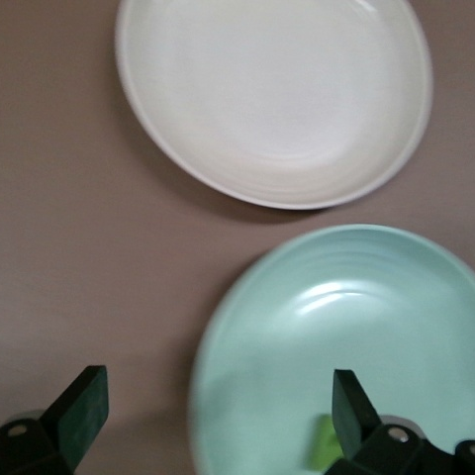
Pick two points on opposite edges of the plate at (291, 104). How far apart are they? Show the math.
Real span ~ 18.8 cm
Opposite edges: (131, 104), (429, 104)
Span in pixels = 429 - 131 = 298 px
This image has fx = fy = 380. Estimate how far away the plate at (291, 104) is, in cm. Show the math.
Depth = focal length * real span / span in pixels = 380 * 18.8 / 298 = 24.0 cm
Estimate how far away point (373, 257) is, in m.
0.240
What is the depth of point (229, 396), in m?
0.214
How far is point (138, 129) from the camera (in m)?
0.238
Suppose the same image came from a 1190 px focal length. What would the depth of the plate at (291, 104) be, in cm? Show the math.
Depth = focal length * real span / span in pixels = 1190 * 18.8 / 298 = 75.1 cm
